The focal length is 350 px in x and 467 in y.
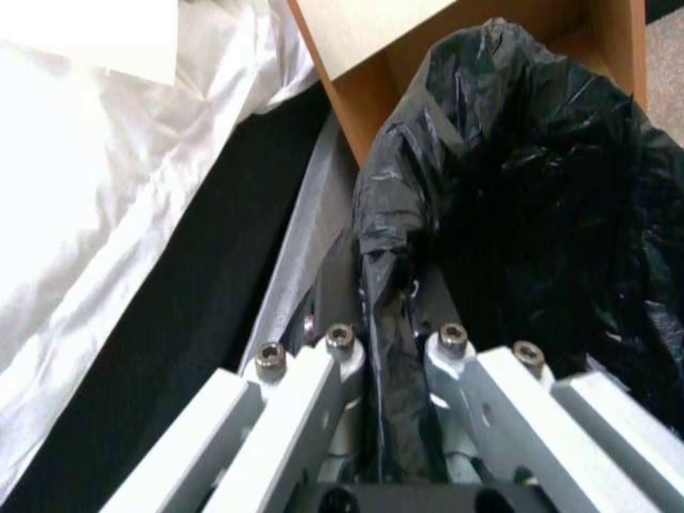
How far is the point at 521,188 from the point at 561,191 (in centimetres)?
2.1

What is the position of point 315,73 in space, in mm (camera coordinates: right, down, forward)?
(-43, -225, 571)

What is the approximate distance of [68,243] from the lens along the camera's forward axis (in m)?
0.24

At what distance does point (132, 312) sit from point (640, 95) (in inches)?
24.73

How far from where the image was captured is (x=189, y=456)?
0.07m

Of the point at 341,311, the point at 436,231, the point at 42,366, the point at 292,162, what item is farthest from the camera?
the point at 292,162

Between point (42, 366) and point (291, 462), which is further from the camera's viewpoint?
point (42, 366)

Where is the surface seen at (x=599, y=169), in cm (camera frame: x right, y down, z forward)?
(12.7, -3.1, 16.9)

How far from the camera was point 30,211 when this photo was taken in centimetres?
22.2

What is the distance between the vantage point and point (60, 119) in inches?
9.80

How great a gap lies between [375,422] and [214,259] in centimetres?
34.5

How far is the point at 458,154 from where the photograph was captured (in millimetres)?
135

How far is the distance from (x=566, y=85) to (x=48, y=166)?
0.32 m

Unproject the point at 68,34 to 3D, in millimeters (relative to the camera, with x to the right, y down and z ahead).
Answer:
(-193, -117, 242)

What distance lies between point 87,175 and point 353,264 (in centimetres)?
23.7

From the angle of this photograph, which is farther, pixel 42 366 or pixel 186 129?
pixel 186 129

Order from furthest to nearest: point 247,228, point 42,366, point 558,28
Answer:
point 558,28 > point 247,228 > point 42,366

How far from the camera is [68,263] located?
23.6 centimetres

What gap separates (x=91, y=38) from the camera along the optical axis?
9.76 inches

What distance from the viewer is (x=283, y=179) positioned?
53.6 cm

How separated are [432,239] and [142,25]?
0.26m

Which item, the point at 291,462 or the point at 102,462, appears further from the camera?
the point at 102,462

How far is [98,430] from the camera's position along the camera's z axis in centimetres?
27.2
